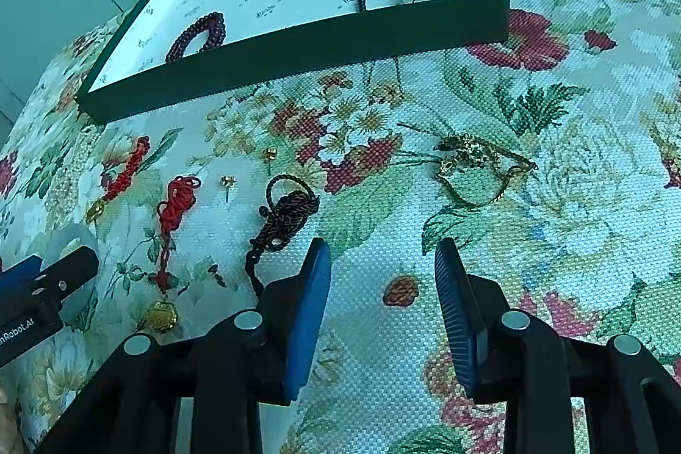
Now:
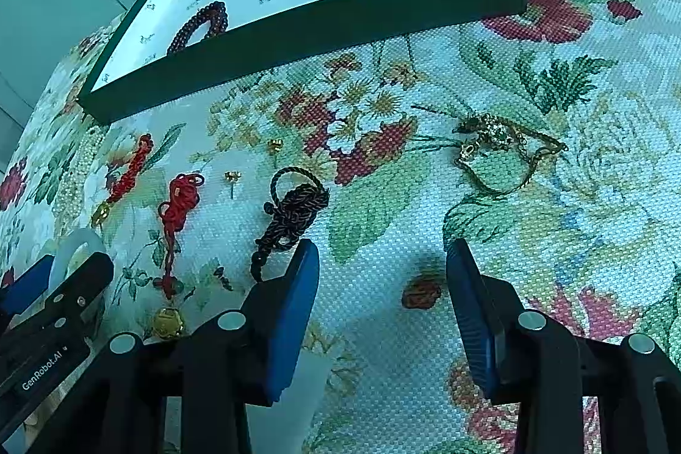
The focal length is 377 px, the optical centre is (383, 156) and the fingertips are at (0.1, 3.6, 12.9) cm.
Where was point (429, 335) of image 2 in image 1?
[407, 330]
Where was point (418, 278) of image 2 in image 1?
[399, 278]
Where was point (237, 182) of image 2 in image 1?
[232, 187]
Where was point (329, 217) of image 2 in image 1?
[318, 221]
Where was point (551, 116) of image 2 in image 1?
[525, 138]
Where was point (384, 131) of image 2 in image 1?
[371, 146]
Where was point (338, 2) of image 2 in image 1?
[333, 24]
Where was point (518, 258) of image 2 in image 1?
[489, 263]
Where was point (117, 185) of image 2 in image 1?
[113, 184]
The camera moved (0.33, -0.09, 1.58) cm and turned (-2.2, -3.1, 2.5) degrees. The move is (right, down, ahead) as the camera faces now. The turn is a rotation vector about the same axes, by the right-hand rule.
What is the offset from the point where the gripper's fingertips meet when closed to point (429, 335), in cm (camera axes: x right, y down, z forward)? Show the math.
In image 1: (407, 330)
Lens distortion: large, but it has little effect on this depth
With the camera's turn undone = (407, 330) rotated by (2.2, 3.1, -2.5) degrees = (434, 312)
Shift in y = 312 - 335 = -23 px
Pixels from centre = 312 - 156 = 156 px
Depth = (focal length * move down - pixels from centre * move ahead) / shift = (377 * (-0.09) - 156 * 1.58) / (-23) = (-33.93 - 246.48) / (-23) = -280.41 / (-23) = 12.2 cm
Right of the camera: about 1.6 cm
Down from the camera: about 6.3 cm
Offset = (right, down, depth) - fingertips = (1.6, 6.3, 12.2) - (0.1, 3.6, 12.9) = (1.5, 2.7, -0.7) cm
Between the fingers? no
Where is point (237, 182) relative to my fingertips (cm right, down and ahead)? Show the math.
In image 1: (232, 187)
Lens distortion: too large to triangulate
Depth by eye: about 17.7 cm
Right of the camera: about -7.2 cm
Down from the camera: about 1.3 cm
Offset = (right, down, depth) - fingertips = (-7.2, 1.3, 17.7) - (0.1, 3.6, 12.9) = (-7.3, -2.3, 4.8) cm
Between the fingers? no
